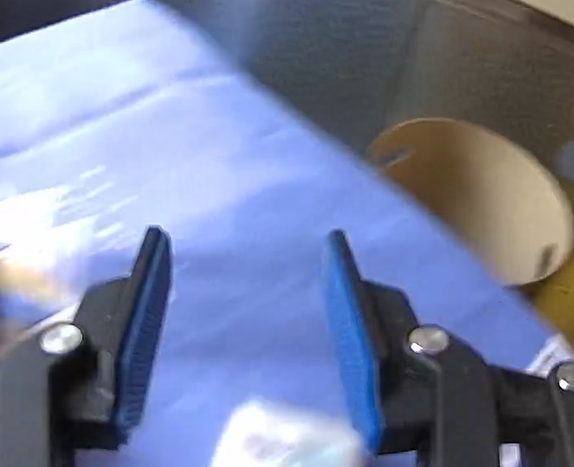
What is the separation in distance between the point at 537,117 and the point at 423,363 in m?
0.650

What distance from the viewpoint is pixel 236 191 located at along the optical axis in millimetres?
313

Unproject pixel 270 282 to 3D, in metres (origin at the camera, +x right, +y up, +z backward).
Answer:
(-0.009, -0.028, -0.282)

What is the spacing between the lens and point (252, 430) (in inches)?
8.08

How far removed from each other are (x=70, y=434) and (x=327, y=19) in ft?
2.093

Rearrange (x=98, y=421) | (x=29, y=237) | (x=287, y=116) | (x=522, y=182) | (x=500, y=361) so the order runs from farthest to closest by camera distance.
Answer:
(x=522, y=182) → (x=287, y=116) → (x=500, y=361) → (x=29, y=237) → (x=98, y=421)

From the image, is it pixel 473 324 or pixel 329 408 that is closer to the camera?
pixel 329 408

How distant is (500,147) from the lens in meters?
0.500

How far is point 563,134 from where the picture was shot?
622 mm

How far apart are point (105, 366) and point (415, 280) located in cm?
25.3

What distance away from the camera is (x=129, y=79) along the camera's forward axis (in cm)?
35.7

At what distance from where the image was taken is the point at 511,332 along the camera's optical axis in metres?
0.299

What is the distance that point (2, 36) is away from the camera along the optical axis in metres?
0.808

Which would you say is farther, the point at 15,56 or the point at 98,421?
the point at 15,56

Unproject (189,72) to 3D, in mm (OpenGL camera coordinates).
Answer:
(-77, 127, -376)

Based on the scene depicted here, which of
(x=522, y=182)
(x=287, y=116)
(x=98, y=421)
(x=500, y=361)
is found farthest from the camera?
(x=522, y=182)

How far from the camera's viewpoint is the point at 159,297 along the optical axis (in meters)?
0.100

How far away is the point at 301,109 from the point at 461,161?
0.287m

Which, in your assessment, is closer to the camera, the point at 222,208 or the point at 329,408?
the point at 329,408

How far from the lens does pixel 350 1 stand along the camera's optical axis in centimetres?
58.8

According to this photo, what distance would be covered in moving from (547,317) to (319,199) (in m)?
0.630

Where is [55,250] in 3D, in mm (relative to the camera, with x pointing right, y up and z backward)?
(-126, -13, -254)

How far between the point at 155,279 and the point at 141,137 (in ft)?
0.816
